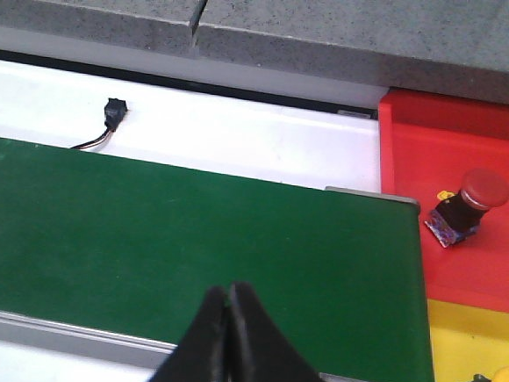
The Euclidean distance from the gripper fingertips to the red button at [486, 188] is 32.8 centimeters.
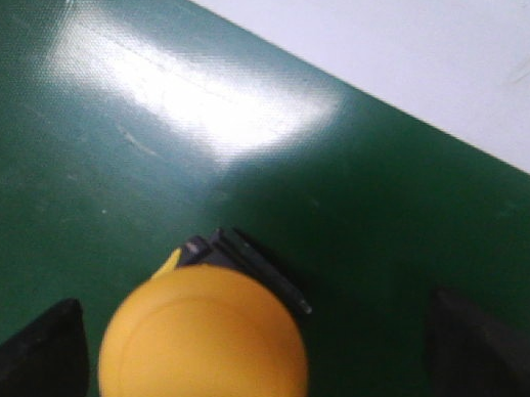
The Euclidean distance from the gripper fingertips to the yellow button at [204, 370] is 2.9 centimeters.
